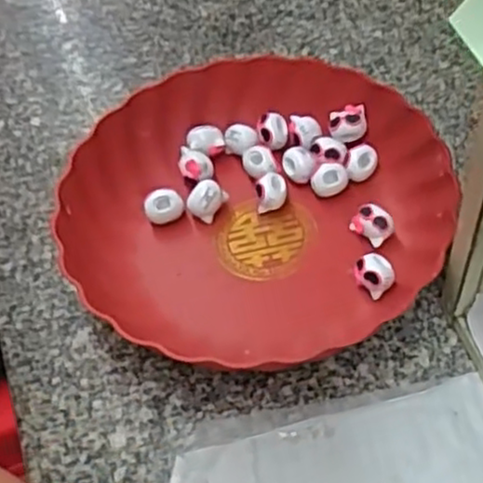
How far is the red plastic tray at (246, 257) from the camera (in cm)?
45.9
